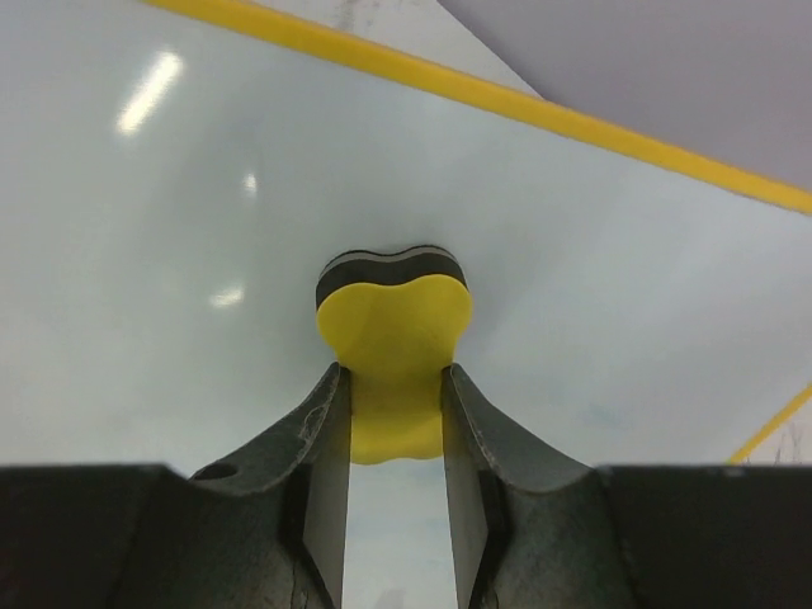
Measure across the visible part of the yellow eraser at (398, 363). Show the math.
Real size ≈ 6.3 cm
Edges: (390, 253), (405, 457)
Size in pixels = sqrt((405 - 390)^2 + (457 - 253)^2) = 205 px
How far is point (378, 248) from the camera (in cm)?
14.9
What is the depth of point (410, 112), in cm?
13.2
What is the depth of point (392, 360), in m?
0.14
